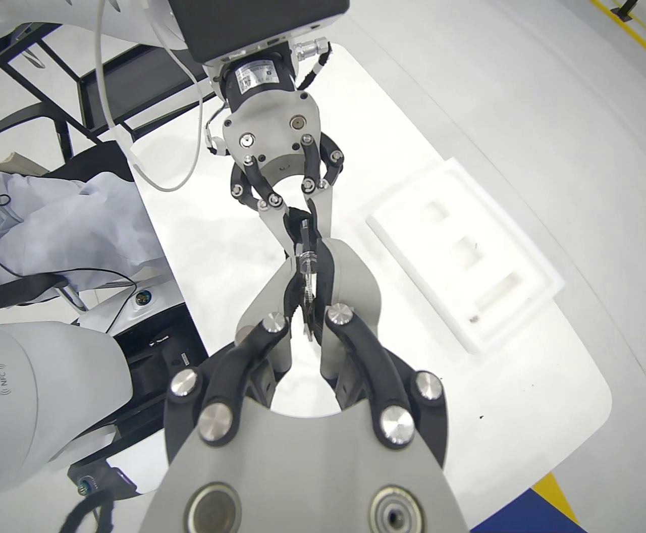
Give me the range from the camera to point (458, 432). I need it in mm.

Point (458, 432) sits about 385 millimetres away.

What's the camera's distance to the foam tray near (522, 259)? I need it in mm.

About 412 millimetres.

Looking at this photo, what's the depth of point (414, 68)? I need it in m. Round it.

Its depth is about 1.29 metres.

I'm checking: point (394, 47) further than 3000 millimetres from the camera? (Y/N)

N.

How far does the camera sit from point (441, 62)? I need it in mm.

1294 millimetres from the camera.

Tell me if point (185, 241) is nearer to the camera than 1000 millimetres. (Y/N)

Y.

